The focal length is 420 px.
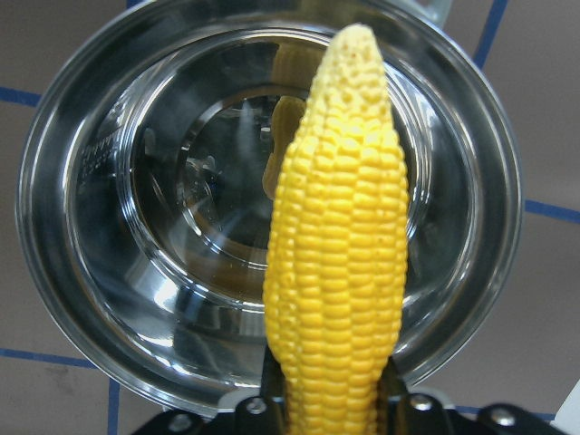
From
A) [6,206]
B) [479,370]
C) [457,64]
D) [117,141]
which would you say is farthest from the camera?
[479,370]

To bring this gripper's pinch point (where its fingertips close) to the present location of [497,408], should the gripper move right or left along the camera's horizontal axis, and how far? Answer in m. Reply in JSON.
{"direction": "right", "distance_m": 0.040}

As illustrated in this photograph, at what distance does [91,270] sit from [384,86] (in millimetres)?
180

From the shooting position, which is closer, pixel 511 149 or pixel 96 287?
pixel 511 149

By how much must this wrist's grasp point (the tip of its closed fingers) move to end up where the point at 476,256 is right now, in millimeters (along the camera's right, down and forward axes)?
(86, -37, 64)

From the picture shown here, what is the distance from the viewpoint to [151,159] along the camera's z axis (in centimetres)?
27.1

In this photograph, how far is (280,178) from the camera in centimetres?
13.2

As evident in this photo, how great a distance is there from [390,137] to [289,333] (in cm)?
6.7

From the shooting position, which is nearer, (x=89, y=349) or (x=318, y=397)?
(x=318, y=397)

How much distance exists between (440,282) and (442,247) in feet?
0.07

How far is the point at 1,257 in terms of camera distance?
13.74 inches

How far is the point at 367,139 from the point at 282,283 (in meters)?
0.05

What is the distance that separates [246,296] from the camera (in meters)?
0.31

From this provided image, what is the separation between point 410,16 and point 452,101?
4.6 cm

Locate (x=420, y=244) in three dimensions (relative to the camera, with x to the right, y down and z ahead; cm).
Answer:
(8.3, 1.8, 27.3)

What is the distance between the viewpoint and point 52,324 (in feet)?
1.25

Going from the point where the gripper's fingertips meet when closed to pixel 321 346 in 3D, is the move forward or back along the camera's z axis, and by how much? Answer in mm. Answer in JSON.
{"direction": "back", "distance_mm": 33}

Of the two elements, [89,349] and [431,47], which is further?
[89,349]

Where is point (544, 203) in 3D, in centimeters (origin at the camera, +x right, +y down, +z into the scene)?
(20.9, -1.1, 35.0)

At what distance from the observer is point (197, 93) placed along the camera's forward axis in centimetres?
25.6

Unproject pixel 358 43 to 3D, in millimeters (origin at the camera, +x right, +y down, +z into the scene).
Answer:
(19, -52, 126)

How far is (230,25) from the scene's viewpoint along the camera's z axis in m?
0.17

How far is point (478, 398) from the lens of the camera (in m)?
0.45

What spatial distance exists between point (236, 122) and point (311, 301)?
0.581 ft

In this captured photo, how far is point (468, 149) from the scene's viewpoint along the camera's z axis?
20.4 cm

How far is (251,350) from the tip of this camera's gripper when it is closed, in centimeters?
13.0

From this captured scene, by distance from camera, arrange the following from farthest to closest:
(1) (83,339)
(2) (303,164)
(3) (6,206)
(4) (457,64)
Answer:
1. (3) (6,206)
2. (1) (83,339)
3. (4) (457,64)
4. (2) (303,164)
